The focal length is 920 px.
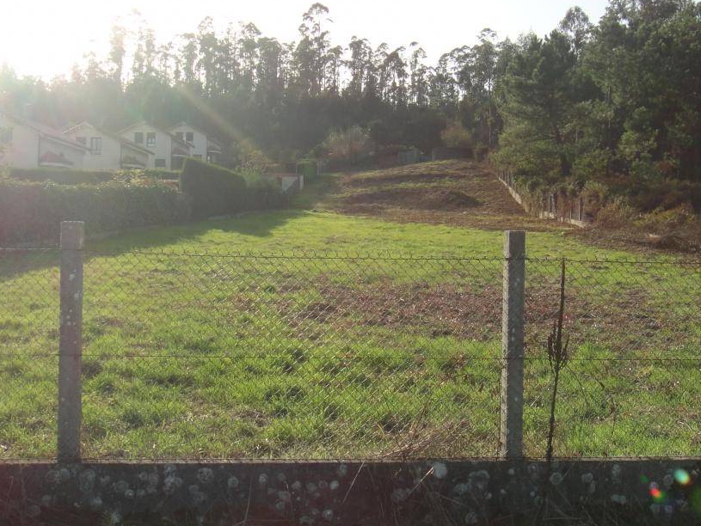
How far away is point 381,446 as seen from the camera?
5256mm

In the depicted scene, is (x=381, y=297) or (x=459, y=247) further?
(x=459, y=247)

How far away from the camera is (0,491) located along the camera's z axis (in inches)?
171

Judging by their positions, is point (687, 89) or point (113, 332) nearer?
point (113, 332)

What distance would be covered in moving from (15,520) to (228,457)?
1.06m

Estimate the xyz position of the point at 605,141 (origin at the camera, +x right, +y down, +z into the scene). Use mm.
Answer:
(12144, -5783, 43229)

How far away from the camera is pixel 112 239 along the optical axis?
77.4ft

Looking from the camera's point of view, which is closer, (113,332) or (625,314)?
(113,332)

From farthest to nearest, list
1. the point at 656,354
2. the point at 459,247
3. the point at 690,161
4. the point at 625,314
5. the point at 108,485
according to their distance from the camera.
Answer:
the point at 690,161, the point at 459,247, the point at 625,314, the point at 656,354, the point at 108,485

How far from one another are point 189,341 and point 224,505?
4555 millimetres

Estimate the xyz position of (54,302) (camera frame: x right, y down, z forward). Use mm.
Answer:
(-3577, 482, 11165)

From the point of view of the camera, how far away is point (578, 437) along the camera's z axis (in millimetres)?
5855

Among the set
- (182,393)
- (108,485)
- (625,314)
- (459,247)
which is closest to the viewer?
(108,485)

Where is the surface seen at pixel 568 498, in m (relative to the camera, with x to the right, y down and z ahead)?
(1.09, 1.17, 4.57)

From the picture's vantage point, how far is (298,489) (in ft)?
14.6

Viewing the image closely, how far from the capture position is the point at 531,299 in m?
12.6

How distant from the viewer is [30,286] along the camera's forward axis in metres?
12.4

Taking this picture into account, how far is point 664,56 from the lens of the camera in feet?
119

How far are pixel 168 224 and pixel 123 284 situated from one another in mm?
17842

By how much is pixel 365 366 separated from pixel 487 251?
39.0ft

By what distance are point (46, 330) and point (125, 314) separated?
1.16m

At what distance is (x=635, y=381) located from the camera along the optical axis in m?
7.67

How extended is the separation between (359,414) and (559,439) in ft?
5.04
